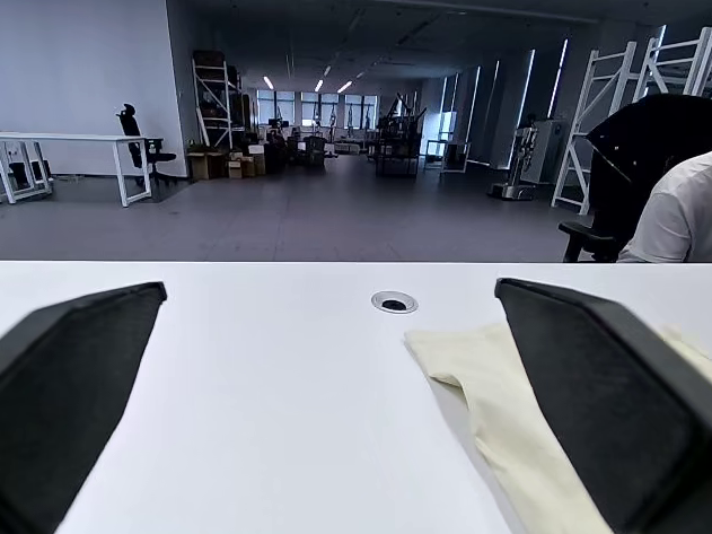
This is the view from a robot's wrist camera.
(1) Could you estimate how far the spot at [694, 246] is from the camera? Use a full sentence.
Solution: The spot at [694, 246] lies at roughly 0.962 m from the camera.
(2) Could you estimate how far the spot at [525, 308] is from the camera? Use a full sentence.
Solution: The spot at [525, 308] lies at roughly 0.086 m from the camera.
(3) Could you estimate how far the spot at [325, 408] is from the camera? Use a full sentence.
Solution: The spot at [325, 408] lies at roughly 0.297 m from the camera.
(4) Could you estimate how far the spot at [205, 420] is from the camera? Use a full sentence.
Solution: The spot at [205, 420] lies at roughly 0.276 m from the camera.
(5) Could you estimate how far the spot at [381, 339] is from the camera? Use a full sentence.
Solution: The spot at [381, 339] lies at roughly 0.402 m from the camera.
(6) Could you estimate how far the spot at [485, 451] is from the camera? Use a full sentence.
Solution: The spot at [485, 451] lies at roughly 0.259 m from the camera.
